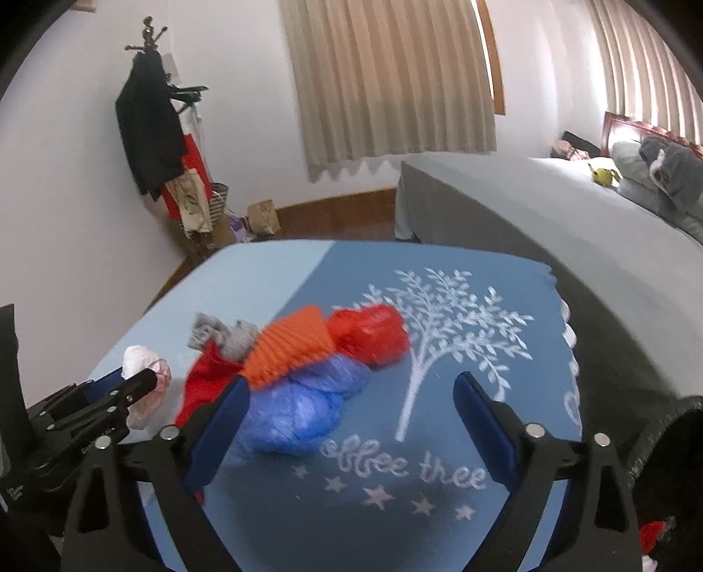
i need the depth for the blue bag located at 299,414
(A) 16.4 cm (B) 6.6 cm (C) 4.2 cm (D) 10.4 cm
A

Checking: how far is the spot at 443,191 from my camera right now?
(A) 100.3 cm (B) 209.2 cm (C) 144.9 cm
A

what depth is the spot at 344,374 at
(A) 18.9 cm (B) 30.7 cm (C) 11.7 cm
A

